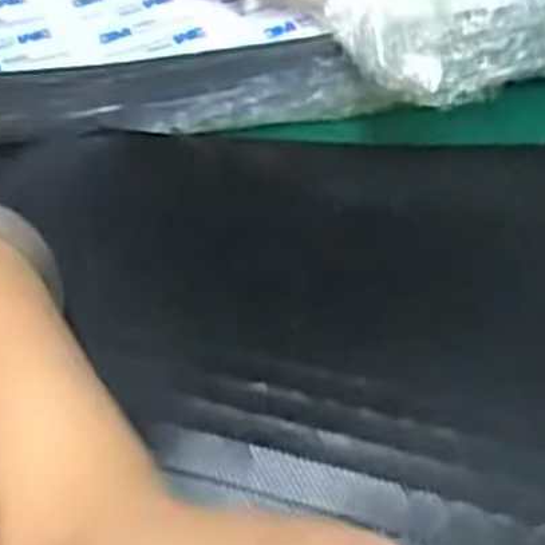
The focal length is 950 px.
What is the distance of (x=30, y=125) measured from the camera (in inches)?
14.14

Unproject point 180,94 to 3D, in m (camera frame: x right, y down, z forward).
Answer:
(-0.035, -0.068, 0.358)

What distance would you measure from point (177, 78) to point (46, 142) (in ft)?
0.189

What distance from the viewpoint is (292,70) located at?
35.2 cm

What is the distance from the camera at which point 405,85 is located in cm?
33.5

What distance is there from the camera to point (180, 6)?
367 mm

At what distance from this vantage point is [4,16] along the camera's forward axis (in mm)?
362

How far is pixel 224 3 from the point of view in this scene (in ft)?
1.201

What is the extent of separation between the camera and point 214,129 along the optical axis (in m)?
0.371

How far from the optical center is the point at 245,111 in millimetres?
366

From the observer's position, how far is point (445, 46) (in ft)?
1.123

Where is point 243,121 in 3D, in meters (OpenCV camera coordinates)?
(-0.012, -0.059, 0.370)

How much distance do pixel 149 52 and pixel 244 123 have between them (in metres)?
0.048

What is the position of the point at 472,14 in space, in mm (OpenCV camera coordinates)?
(73, -95, 346)

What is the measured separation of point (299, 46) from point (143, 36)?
59 millimetres
